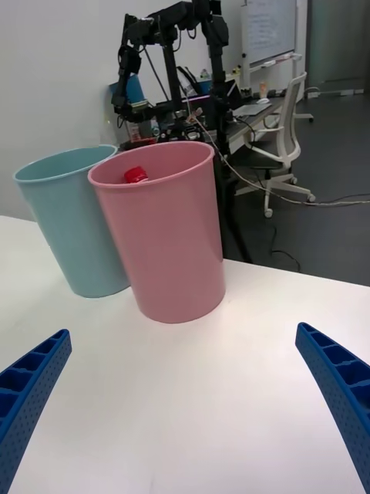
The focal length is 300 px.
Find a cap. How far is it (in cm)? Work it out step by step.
Location: (136, 174)
Edges: (124, 178), (145, 172)
Apparent size = √((145 − 124)² + (178 − 172)²) = 22 px
True size ≈ 3.3 cm
Distance = focal length × true size / apparent size = 300 × 3.3 / 22 = 45.0 cm
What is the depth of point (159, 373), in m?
0.377
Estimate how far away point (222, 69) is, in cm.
79.5
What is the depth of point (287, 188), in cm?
245.8
